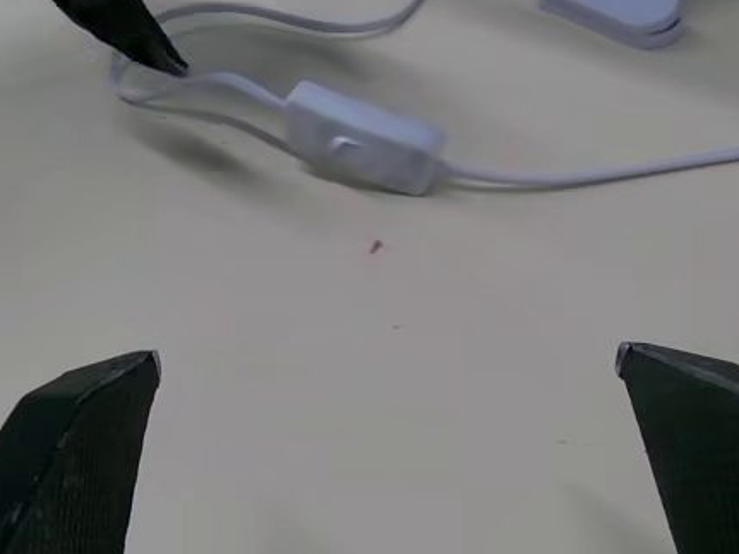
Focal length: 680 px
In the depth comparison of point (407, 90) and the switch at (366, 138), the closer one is the switch at (366, 138).
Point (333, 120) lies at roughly 257 mm from the camera.
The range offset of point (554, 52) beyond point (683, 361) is 235 mm.
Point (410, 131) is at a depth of 251 mm.
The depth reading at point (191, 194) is 275 mm.
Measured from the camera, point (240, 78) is 316 mm away.
